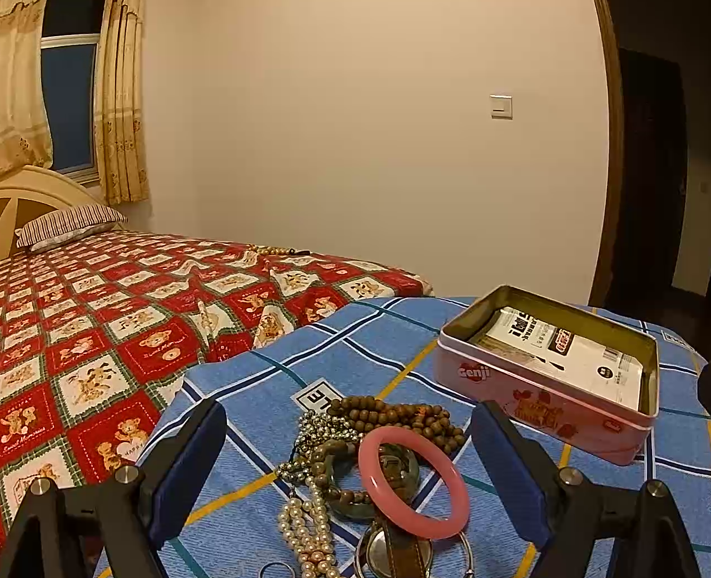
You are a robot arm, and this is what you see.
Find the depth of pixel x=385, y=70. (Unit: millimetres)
1275 millimetres

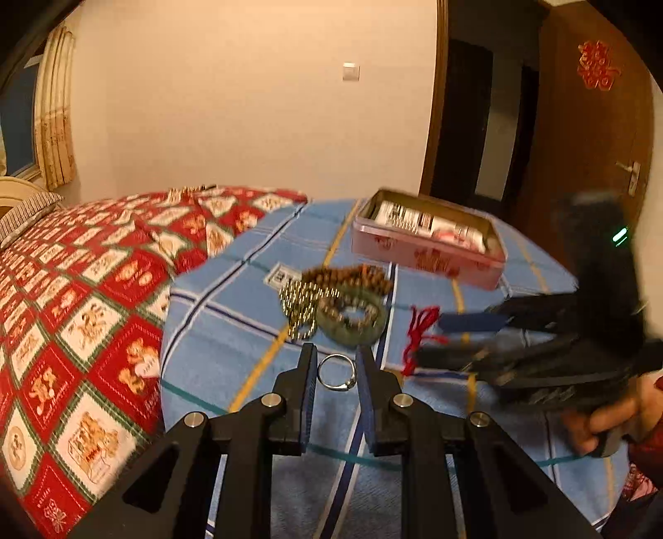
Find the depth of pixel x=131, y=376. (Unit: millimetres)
161 millimetres

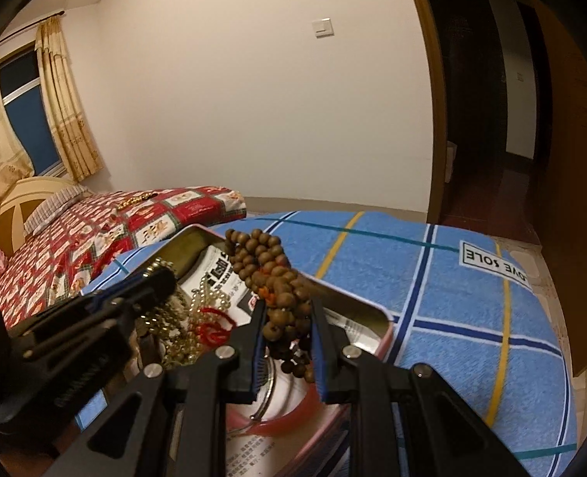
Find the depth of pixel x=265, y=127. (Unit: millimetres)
1196 millimetres

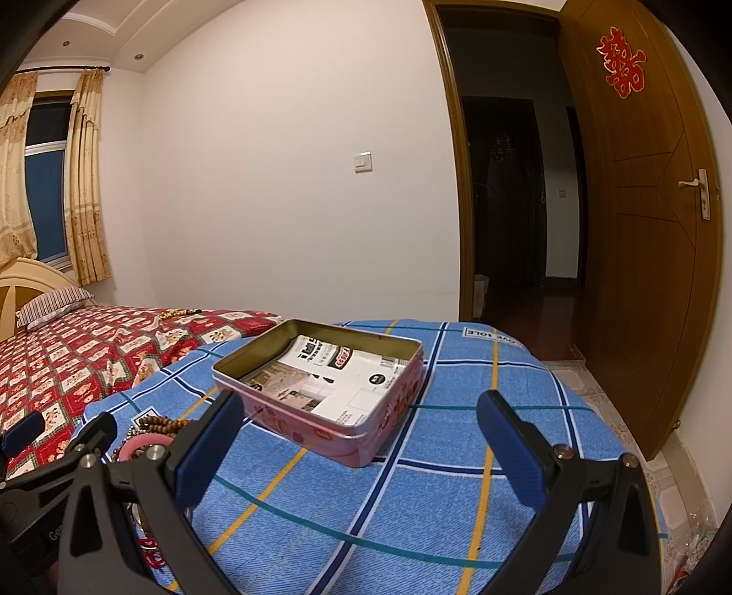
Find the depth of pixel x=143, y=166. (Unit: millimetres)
1553 millimetres

